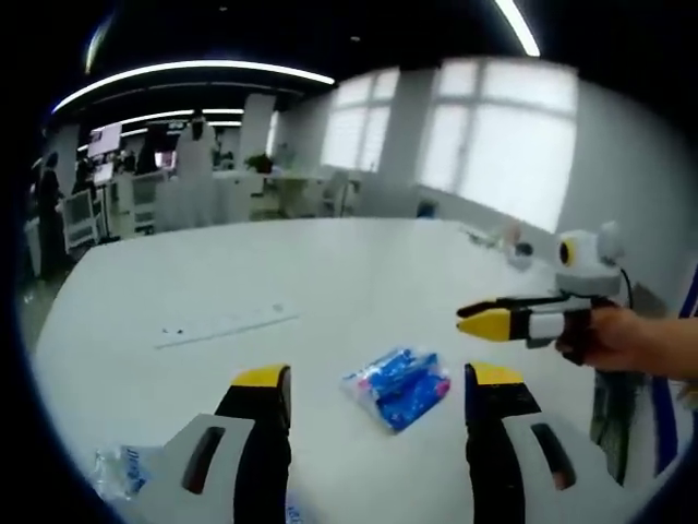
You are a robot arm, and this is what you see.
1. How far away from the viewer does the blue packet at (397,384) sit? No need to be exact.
About 0.27 m.
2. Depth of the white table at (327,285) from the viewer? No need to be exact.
About 0.53 m.
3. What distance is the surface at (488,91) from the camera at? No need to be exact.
About 1.69 m.
